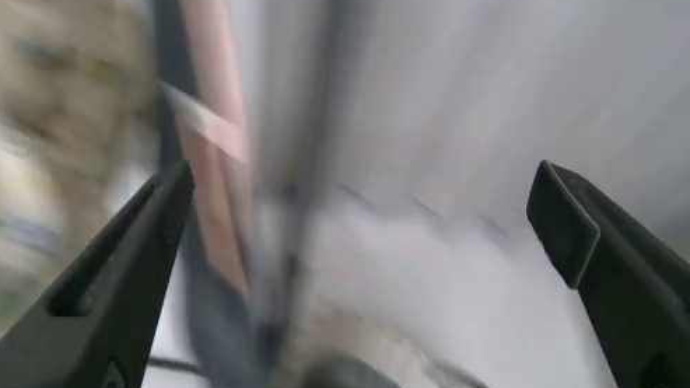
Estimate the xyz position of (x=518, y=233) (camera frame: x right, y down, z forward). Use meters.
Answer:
(0.550, 0.123, 1.452)

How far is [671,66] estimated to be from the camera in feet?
3.177

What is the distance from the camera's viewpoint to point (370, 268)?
1287mm

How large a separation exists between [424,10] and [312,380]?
0.755m

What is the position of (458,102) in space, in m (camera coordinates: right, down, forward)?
(0.269, -0.218, 1.079)

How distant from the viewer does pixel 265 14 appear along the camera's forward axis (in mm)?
859

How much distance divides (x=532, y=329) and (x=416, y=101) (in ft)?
2.433

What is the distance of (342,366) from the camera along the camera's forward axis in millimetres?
880

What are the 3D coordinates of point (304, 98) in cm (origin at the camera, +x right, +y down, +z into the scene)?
(-9.6, -22.4, 105.2)

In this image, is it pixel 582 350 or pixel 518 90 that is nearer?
pixel 518 90

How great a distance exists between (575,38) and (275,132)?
71.0 centimetres

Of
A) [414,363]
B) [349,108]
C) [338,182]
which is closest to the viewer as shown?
[414,363]

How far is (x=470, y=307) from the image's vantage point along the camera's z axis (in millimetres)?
1293

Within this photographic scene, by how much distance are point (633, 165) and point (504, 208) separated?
35.5 centimetres

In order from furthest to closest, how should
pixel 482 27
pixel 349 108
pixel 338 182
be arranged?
pixel 338 182
pixel 349 108
pixel 482 27

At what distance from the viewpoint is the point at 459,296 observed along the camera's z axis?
1.303 m

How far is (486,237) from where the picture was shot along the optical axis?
4.670 feet

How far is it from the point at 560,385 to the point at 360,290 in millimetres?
593

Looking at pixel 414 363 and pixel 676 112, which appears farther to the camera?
pixel 676 112

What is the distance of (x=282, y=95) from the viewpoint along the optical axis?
1.044m

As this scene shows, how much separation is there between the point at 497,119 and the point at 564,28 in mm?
260

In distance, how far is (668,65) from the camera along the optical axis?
96.6cm
